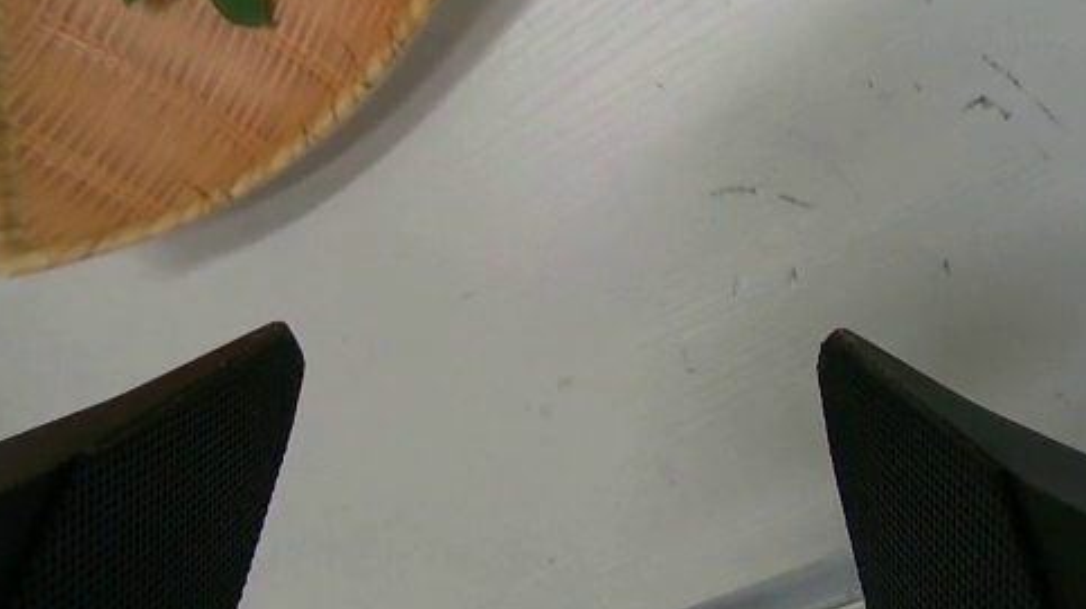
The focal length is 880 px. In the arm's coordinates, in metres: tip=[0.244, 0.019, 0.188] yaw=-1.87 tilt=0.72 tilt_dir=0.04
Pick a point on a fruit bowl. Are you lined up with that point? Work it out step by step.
Fruit bowl: pixel (136, 117)
Where the gripper would land if lowered straight down: (718, 189)
Gap right in the image ≈ -0.229 m
Gap up in the image ≈ 0.021 m
Image right, in the arm's axes = (cos(yaw), sin(yaw)) = (cos(-1.87), sin(-1.87)) = (-0.295, -0.956)
Image up, in the arm's axes = (-sin(yaw), cos(yaw)) = (0.956, -0.295)
Move = gap right · image right + gap up · image up = -0.229 · (-0.295, -0.956) + 0.021 · (0.956, -0.295) = (0.088, 0.213) m
Target = tip + move = (0.244, 0.019) + (0.088, 0.213) = (0.332, 0.232) m
Distance to move = √(0.088² + 0.213²) = 0.230 m
Lined up (within 0.02 m)? 0.230 ≥ 0.02, so no
